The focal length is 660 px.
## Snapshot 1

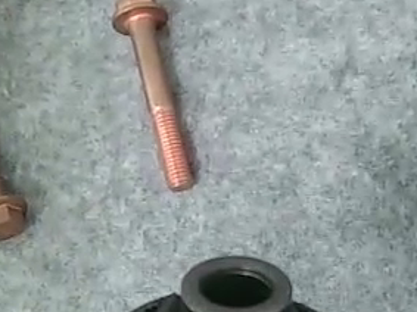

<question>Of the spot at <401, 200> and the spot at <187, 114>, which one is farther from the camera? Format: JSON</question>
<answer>{"estimate": "spot at <187, 114>"}</answer>
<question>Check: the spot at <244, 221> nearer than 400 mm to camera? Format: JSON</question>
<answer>{"estimate": true}</answer>
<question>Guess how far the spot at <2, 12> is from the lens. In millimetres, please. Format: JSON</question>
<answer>{"estimate_mm": 288}</answer>
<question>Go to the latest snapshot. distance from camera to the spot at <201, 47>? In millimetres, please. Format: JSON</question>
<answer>{"estimate_mm": 254}</answer>
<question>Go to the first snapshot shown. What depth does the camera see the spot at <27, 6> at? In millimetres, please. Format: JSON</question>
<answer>{"estimate_mm": 285}</answer>
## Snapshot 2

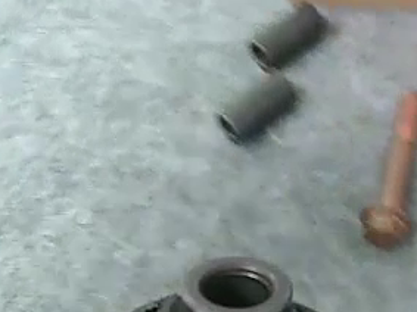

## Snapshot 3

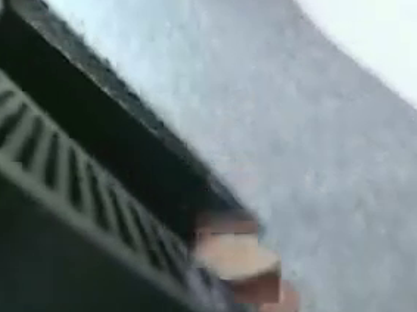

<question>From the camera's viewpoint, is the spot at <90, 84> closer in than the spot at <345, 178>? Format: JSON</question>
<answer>{"estimate": true}</answer>
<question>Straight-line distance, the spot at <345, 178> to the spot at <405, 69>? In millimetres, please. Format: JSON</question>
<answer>{"estimate_mm": 200}</answer>
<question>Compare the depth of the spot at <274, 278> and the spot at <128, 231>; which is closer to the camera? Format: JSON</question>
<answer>{"estimate": "spot at <128, 231>"}</answer>
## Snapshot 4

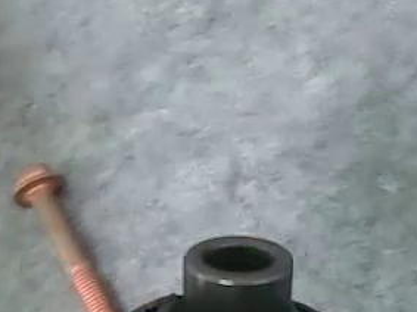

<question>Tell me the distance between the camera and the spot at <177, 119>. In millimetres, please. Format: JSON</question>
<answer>{"estimate_mm": 261}</answer>
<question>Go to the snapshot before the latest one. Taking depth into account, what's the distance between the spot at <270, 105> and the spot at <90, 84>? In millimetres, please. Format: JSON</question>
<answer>{"estimate_mm": 442}</answer>
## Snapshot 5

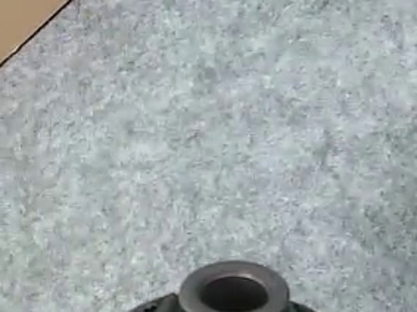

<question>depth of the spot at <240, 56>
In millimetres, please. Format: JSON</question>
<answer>{"estimate_mm": 284}</answer>
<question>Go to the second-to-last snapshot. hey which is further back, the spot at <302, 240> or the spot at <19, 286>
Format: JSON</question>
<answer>{"estimate": "spot at <19, 286>"}</answer>
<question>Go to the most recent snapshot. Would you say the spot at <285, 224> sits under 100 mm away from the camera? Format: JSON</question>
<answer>{"estimate": false}</answer>
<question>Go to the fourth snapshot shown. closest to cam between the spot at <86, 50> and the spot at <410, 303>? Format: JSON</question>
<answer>{"estimate": "spot at <410, 303>"}</answer>
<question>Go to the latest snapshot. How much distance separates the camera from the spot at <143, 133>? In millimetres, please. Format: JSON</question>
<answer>{"estimate_mm": 287}</answer>
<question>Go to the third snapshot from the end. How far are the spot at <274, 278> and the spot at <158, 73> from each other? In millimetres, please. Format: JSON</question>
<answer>{"estimate_mm": 452}</answer>
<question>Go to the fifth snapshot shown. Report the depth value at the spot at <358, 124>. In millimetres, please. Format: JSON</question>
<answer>{"estimate_mm": 248}</answer>
